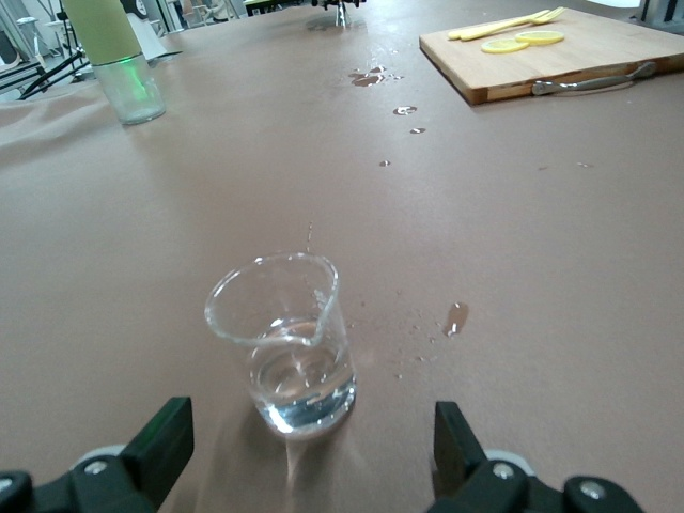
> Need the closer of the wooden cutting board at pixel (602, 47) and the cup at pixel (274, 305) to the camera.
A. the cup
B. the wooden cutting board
A.
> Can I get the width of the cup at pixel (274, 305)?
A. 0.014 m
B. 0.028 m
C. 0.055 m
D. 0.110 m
C.
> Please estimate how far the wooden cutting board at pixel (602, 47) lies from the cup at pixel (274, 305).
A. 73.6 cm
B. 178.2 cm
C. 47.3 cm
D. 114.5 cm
C.
